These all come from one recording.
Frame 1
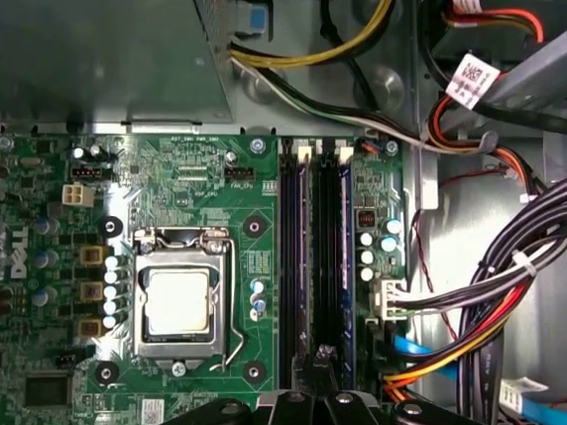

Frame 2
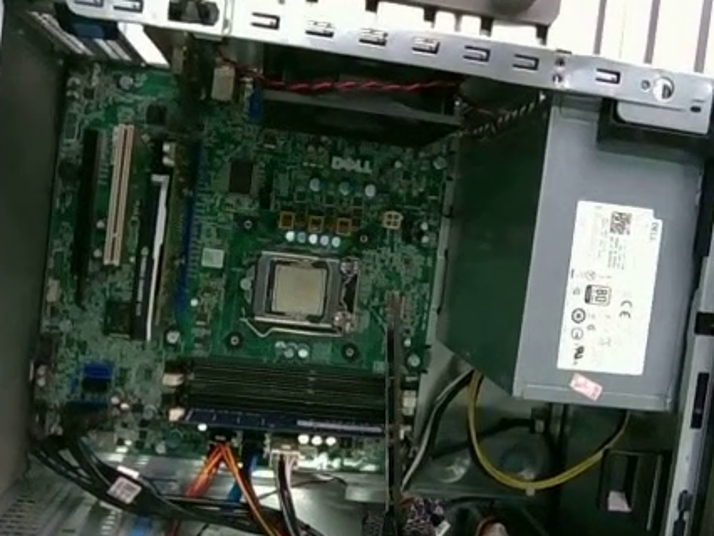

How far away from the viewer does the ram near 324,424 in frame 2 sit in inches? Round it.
17 inches.
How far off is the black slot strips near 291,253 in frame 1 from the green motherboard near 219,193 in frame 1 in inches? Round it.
2 inches.
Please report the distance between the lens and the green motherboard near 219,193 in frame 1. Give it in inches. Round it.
8 inches.
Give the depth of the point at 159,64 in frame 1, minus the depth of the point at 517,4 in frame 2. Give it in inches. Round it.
-11 inches.
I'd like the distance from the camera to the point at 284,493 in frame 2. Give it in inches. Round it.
16 inches.
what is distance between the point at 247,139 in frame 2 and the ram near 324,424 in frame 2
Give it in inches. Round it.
7 inches.
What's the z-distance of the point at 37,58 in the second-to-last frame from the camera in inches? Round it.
6 inches.
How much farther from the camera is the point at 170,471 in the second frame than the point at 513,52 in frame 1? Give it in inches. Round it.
8 inches.
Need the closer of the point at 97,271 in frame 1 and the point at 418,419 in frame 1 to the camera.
The point at 418,419 in frame 1.
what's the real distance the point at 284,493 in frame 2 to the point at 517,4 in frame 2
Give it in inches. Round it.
14 inches.
